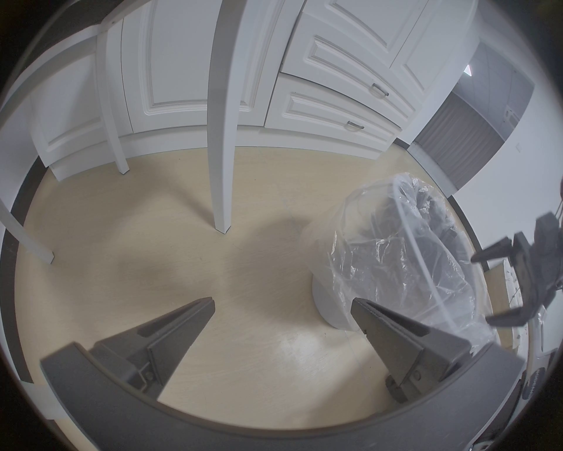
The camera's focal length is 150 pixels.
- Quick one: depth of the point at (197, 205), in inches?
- 12.8 inches
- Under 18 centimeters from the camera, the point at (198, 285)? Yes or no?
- no
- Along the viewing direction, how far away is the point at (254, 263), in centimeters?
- 29.7 centimeters
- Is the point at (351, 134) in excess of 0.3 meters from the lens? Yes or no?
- yes
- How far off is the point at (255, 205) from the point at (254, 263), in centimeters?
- 14.8 centimeters
